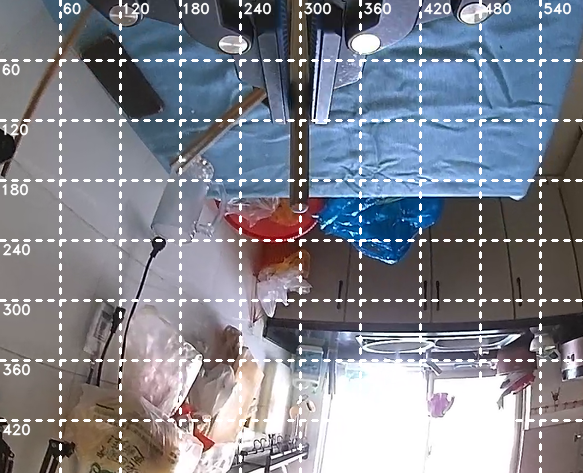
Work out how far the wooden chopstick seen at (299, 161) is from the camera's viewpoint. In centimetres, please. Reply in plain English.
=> Measured from the camera, the wooden chopstick seen at (299, 161) is 11.8 cm away.
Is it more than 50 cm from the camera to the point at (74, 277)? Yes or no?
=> Yes.
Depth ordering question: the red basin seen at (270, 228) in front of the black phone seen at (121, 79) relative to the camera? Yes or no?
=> No.
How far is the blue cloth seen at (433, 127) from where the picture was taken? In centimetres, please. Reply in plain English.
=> The blue cloth seen at (433, 127) appears at a camera distance of 47.4 cm.
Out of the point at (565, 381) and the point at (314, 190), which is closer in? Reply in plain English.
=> Between the point at (565, 381) and the point at (314, 190), the one more in the foreground is the point at (314, 190).
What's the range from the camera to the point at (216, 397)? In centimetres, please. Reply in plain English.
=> The picture puts the point at (216, 397) at a depth of 95.7 cm.
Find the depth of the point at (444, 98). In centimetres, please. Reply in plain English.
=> Seen from the camera, the point at (444, 98) lies at a depth of 42.0 cm.
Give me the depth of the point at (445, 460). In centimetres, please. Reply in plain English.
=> Measured from the camera, the point at (445, 460) is 155.8 cm away.
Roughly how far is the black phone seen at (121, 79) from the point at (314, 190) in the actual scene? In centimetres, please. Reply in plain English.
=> distance from the black phone seen at (121, 79) to the point at (314, 190) is roughly 40.7 cm
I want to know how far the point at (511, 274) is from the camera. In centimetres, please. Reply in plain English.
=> The point at (511, 274) has a depth from the camera of 132.3 cm.
